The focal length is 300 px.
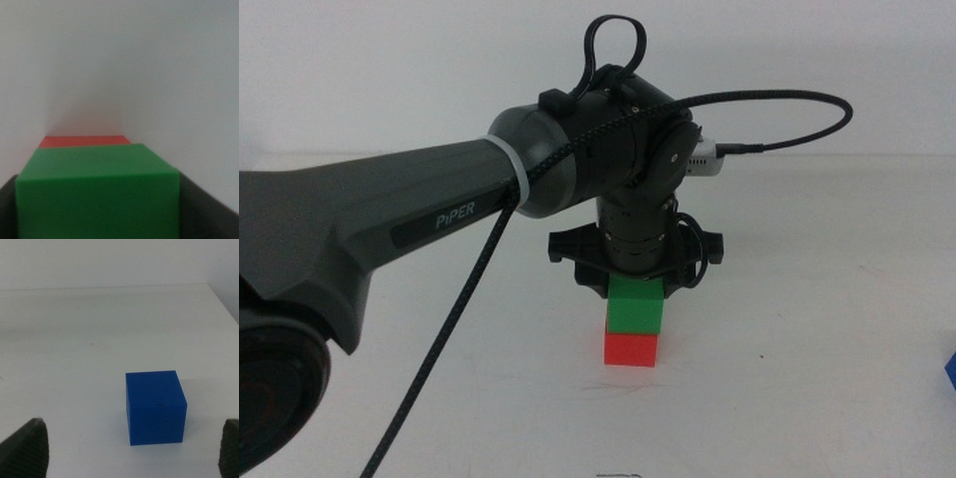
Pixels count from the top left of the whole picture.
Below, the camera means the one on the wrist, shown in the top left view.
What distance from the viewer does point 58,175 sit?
10.1 centimetres

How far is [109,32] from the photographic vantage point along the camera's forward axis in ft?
0.613

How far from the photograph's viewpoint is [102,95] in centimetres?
18.8

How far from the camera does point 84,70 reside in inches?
7.26

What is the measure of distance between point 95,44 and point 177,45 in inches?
2.02

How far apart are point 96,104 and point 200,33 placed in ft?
0.260

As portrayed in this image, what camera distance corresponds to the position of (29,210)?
0.308 ft

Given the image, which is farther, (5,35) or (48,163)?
(5,35)

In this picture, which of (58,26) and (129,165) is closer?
(129,165)

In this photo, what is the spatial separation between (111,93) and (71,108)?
0.027m

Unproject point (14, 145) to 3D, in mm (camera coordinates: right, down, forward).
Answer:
(-63, 16, 175)

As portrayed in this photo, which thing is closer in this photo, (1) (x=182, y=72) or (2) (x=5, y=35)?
(2) (x=5, y=35)

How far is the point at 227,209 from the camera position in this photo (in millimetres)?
90

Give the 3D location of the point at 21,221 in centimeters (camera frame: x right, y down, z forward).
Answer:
(-3.1, 3.2, 9.3)

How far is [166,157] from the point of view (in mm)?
195

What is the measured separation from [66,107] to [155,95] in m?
0.057

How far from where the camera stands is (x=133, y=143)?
0.192 metres
